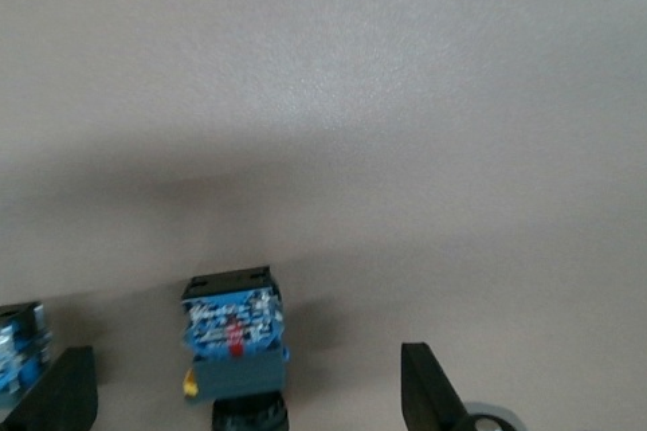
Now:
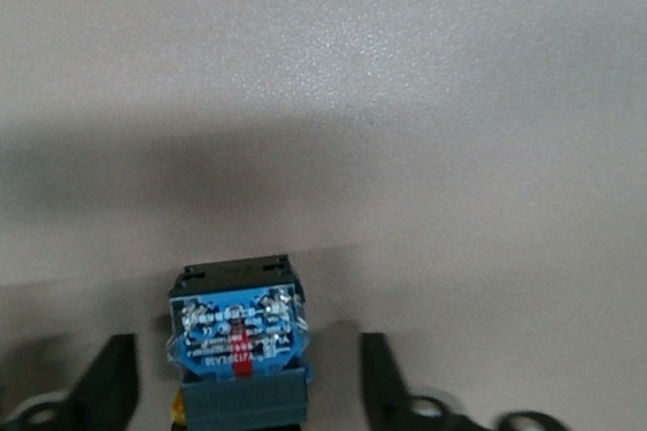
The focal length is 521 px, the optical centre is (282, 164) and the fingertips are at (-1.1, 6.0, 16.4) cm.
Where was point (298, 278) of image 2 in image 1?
[276, 283]
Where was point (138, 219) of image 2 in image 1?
[157, 241]
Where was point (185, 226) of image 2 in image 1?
[195, 242]
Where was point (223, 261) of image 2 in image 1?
[220, 272]
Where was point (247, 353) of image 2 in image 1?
[239, 339]
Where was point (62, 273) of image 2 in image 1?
[100, 285]
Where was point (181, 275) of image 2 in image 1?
[189, 284]
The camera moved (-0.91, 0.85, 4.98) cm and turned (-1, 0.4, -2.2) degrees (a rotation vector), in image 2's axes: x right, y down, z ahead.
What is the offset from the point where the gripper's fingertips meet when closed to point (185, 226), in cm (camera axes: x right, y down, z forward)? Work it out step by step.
Match in image 1: (195, 242)
Lens distortion: small
Without the rotation = (195, 242) rotated by (1, -0.4, 2.2) degrees = (189, 229)
Parallax in x = 189 - 185 = 4 px, too small to triangulate
Depth ≈ 15.8 cm
Right of the camera = (x - centre x) · depth / focal length = (185 - 282) · 15.8 / 521 = -2.9 cm
Down from the camera = (y - centre y) · depth / focal length = (226 - 164) · 15.8 / 521 = 1.9 cm
Offset = (right, down, depth) - fingertips = (-2.9, 1.9, 15.8) - (-1.1, 6.0, 16.4) = (-1.8, -4.1, -0.6) cm
Would closing now pinch that exact spot? no
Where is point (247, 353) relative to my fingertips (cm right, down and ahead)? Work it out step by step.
Match in image 1: (239, 339)
Lens distortion: small
Without the rotation = (239, 339) rotated by (1, -0.4, 2.2) degrees = (229, 327)
Parallax in y = 327 - 353 = -26 px
Pixels from centre = 327 - 164 = 163 px
Depth = (focal length · move down - pixels from centre · move ahead) / parallax = (521 · 0.85 - 163 · 4.98) / (-26) = (442.85 - 811.74) / (-26) = -368.89 / (-26) = 14.2 cm
Right of the camera = (x - centre x) · depth / focal length = (247 - 282) · 14.2 / 521 = -1.0 cm
Down from the camera = (y - centre y) · depth / focal length = (353 - 164) · 14.2 / 521 = 5.2 cm
Offset = (right, down, depth) - fingertips = (-1.0, 5.2, 14.2) - (-1.1, 6.0, 16.4) = (0.1, -0.8, -2.2) cm
Would closing now pinch that exact spot? maybe
